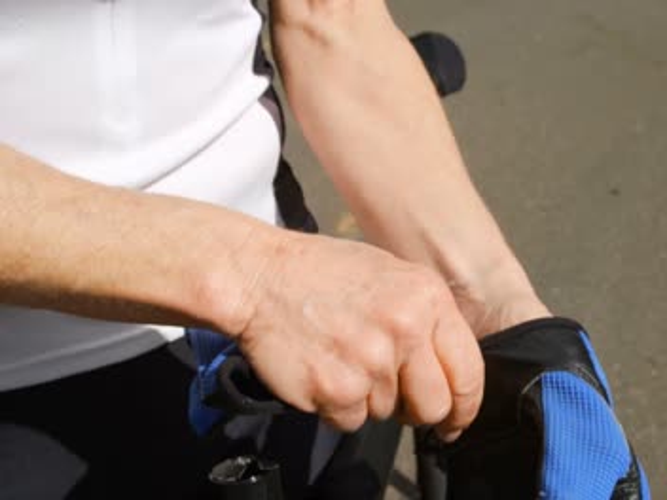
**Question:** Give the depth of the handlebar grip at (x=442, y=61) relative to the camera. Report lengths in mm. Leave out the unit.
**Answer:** 854

